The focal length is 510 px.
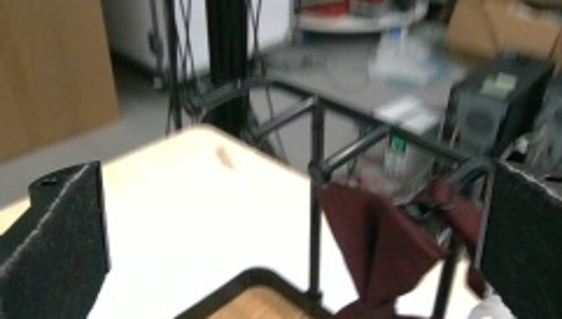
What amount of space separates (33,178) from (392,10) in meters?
2.105

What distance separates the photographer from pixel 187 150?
62.1 cm

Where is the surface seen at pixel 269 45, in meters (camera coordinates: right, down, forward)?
(-0.061, -0.548, 2.455)

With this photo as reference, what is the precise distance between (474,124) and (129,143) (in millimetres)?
1178

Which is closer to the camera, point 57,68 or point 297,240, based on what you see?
point 297,240

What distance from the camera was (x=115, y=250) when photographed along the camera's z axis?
44.7 centimetres

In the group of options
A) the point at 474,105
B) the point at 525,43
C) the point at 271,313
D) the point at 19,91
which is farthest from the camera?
the point at 525,43

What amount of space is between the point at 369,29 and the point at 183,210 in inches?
94.77

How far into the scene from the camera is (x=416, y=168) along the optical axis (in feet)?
5.572

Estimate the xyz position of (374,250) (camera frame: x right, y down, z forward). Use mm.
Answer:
(38, 38, 212)

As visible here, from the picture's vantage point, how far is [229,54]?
1339mm

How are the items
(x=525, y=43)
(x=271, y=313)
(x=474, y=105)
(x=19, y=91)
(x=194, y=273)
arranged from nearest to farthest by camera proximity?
(x=271, y=313), (x=194, y=273), (x=474, y=105), (x=19, y=91), (x=525, y=43)

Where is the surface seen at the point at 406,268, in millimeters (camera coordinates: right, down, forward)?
(49, 43, 203)

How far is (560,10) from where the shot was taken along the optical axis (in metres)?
2.321

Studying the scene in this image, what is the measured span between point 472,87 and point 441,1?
1671 millimetres

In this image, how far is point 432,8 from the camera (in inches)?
118.61

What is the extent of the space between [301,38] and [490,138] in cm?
154.5

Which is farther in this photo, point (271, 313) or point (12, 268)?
point (271, 313)

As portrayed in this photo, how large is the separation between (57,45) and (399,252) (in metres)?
1.791

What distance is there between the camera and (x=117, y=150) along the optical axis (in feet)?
5.973

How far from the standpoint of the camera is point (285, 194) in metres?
0.535

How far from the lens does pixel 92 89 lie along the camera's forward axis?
1885mm

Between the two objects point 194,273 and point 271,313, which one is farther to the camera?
point 194,273
